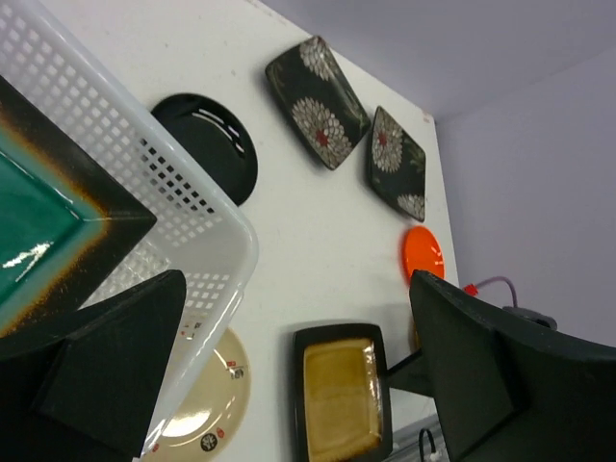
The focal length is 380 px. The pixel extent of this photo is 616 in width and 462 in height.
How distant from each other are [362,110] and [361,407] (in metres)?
0.513

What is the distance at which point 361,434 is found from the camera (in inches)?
21.61

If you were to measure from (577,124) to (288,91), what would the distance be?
0.656 m

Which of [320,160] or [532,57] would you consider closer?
[320,160]

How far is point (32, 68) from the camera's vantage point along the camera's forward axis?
11.33 inches

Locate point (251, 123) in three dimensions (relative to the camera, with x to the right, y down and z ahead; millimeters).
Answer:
(-82, -157, 525)

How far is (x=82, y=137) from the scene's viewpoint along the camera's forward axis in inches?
12.64

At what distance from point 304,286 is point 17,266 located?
339 millimetres

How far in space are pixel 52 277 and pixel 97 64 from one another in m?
0.168

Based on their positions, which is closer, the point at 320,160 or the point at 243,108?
the point at 243,108

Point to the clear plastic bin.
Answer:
(192, 192)

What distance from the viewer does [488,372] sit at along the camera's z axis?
8.5 cm

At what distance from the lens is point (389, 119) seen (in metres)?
0.767

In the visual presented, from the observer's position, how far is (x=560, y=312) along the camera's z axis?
0.784 metres

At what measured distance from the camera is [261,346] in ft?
1.540

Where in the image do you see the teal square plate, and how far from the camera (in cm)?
(38, 212), 29.5 cm

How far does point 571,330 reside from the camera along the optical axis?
767mm

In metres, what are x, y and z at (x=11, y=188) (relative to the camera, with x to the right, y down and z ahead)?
(-0.230, -0.037, 0.286)

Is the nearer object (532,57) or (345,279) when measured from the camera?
(345,279)
